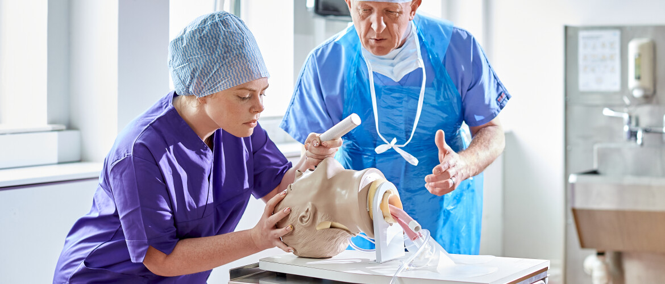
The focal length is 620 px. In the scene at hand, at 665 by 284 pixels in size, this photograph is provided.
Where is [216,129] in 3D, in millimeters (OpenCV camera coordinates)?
(-272, -29, 1450)

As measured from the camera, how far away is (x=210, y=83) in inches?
51.1

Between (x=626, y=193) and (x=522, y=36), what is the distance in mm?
1190

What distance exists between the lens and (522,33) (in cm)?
380

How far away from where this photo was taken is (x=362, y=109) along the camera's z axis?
1.78 m

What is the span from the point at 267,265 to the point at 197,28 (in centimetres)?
52

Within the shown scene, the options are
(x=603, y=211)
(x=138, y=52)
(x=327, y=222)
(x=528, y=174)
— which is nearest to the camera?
(x=327, y=222)

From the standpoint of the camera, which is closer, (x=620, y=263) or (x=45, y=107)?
(x=45, y=107)

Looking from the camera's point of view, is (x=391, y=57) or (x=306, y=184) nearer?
(x=306, y=184)

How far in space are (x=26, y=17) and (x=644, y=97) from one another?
3.03m

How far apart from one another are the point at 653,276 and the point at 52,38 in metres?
2.94

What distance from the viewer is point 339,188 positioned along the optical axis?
127 centimetres

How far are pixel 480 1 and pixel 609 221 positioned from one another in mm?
1563

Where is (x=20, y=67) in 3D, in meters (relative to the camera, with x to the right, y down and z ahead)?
(-1.00, -0.24, 1.97)

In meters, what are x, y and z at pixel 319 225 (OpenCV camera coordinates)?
(-0.03, 0.17, 1.27)

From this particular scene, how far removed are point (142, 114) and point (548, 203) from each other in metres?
3.00

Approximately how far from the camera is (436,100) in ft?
5.82

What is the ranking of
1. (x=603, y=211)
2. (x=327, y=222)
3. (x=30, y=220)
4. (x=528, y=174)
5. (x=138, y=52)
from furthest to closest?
(x=528, y=174) → (x=603, y=211) → (x=138, y=52) → (x=30, y=220) → (x=327, y=222)

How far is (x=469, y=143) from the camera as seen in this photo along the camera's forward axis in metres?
2.01

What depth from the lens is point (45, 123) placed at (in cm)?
199

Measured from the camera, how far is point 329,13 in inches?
96.1

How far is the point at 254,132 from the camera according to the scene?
1.60 meters

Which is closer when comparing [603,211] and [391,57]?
[391,57]
